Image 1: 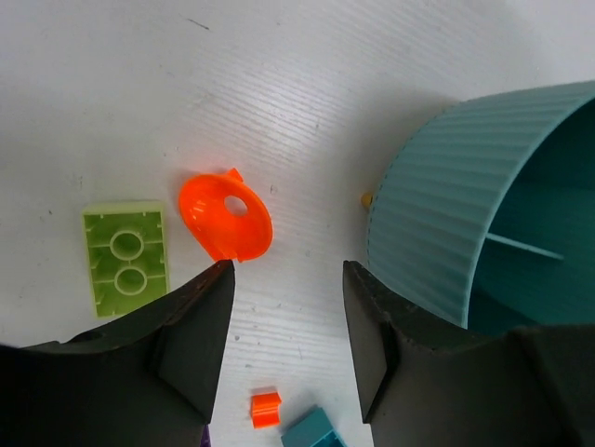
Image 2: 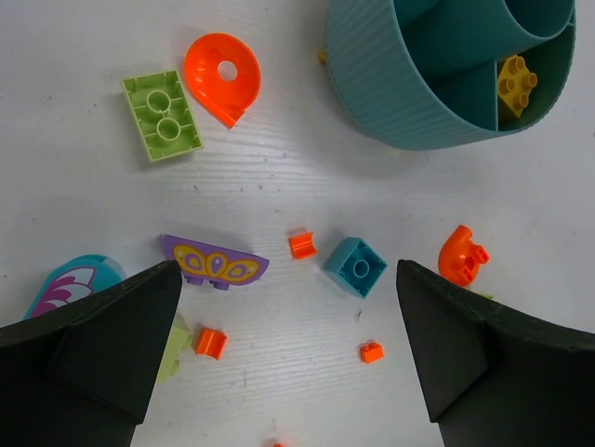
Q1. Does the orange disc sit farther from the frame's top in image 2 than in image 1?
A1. no

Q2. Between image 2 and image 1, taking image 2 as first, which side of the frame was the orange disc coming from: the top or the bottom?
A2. the top

